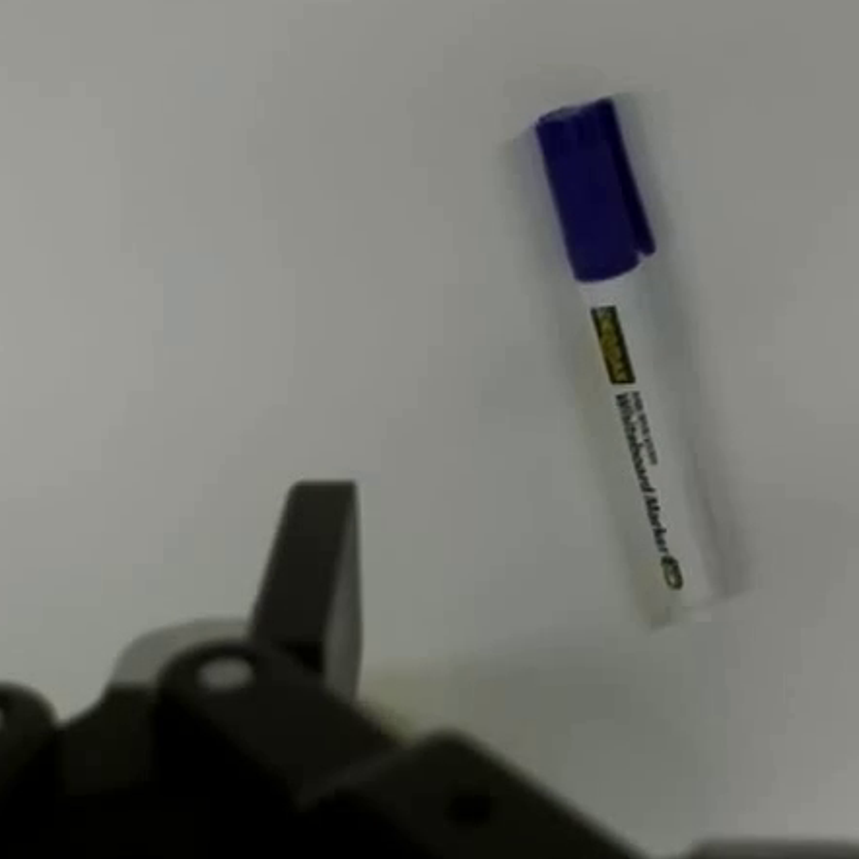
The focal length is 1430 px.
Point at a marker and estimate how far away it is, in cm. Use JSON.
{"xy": [607, 238], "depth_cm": 31.7}
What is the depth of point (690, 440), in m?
0.35
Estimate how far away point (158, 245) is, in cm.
32.8
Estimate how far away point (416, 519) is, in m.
0.35
